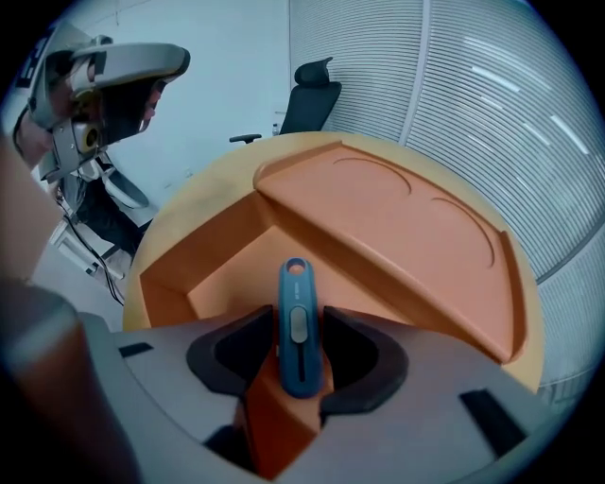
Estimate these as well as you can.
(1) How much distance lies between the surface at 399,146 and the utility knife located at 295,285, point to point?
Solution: 28.9 inches
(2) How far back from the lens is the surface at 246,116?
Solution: 44.2 inches
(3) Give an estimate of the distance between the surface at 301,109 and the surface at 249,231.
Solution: 41.0 inches
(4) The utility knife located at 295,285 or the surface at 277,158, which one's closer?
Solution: the utility knife located at 295,285
